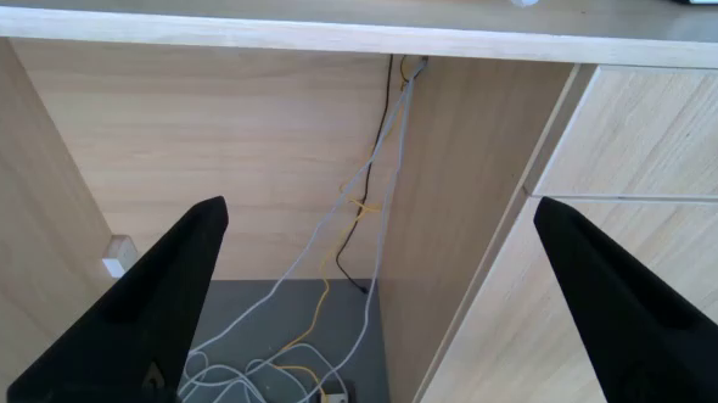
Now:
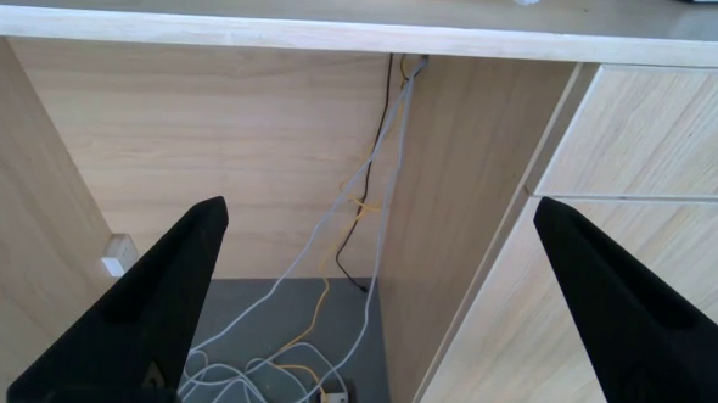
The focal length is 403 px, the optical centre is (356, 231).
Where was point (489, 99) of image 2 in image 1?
[489, 100]
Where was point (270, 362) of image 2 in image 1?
[271, 363]
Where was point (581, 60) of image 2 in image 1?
[578, 61]
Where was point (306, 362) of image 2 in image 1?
[306, 363]
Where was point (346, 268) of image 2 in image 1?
[346, 269]
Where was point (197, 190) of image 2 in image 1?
[198, 191]
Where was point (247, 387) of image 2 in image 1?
[247, 388]
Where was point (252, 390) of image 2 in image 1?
[252, 391]
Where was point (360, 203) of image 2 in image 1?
[360, 205]
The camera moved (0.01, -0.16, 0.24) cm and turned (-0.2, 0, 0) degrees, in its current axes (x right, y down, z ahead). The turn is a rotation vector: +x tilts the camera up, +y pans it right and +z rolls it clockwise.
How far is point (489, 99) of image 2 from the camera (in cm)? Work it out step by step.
Match in image 1: (489, 100)
Lens distortion: small
With the camera's turn undone = (489, 100) rotated by (0.2, 0, 0) degrees = (489, 98)
Disparity in y = 98 - 99 = -1 px, too small to triangulate
Depth by eye ≈ 45.4 cm
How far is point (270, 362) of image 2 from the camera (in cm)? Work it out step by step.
Match in image 1: (271, 363)
Lens distortion: small
With the camera's turn undone = (271, 363) rotated by (0.2, 0, 0) degrees = (271, 361)
Disparity in x = 271 - 270 = 1 px, too small to triangulate
Depth by eye ≈ 105.5 cm
